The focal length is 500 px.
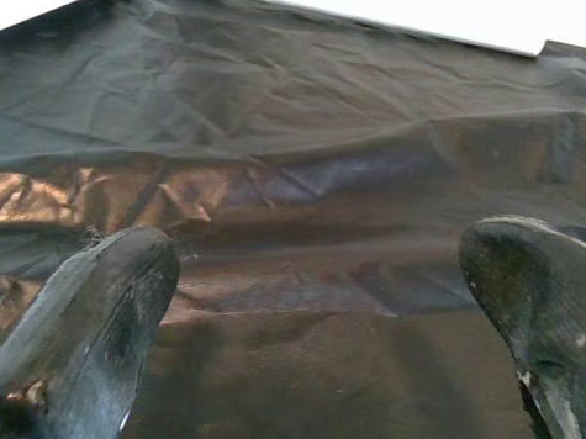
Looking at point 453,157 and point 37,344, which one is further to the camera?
point 453,157

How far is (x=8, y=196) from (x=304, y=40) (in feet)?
0.887

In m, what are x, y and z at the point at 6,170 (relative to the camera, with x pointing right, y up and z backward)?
(-0.113, 0.019, -0.192)

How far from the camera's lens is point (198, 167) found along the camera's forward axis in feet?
0.689

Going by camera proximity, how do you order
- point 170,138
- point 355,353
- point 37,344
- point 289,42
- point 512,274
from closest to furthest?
point 37,344, point 512,274, point 355,353, point 170,138, point 289,42

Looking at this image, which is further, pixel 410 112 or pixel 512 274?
pixel 410 112

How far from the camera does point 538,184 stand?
25.2 centimetres

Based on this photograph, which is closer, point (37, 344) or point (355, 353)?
point (37, 344)

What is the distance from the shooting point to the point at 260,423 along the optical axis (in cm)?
15.7

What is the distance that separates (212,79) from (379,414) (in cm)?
23.3

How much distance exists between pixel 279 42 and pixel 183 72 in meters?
0.095

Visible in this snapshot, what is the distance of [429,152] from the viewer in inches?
9.88

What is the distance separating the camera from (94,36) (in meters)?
0.353

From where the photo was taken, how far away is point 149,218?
19.6 centimetres

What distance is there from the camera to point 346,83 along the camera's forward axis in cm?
33.4

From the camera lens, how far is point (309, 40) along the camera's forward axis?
392 mm

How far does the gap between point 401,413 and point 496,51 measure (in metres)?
0.359

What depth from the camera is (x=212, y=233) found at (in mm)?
197

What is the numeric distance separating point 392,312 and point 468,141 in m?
0.124

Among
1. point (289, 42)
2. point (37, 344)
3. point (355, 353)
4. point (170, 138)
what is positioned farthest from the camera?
point (289, 42)

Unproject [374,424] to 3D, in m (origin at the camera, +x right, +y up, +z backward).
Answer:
(0.025, -0.064, -0.157)

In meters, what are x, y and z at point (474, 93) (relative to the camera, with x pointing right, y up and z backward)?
(0.126, 0.088, -0.343)

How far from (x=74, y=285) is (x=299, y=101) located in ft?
0.818
